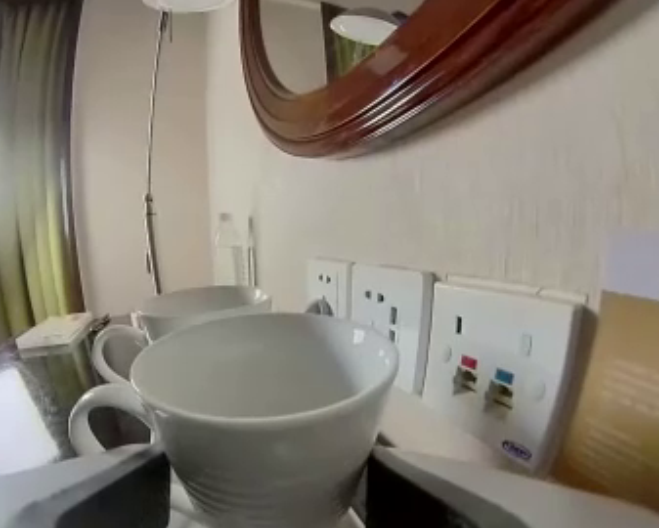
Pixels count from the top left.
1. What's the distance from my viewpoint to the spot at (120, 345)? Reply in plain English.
Around 14.8 cm.
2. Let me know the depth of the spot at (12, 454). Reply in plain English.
It's roughly 13.3 cm from the lens.
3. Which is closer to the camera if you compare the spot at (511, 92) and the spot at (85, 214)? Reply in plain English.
Closer: the spot at (511, 92)
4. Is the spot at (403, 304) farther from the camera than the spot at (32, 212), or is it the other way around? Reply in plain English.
The spot at (32, 212) is further away.
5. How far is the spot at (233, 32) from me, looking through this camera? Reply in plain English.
That's 69.5 cm.
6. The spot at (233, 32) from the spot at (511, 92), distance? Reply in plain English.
Best guess: 86.0 cm.
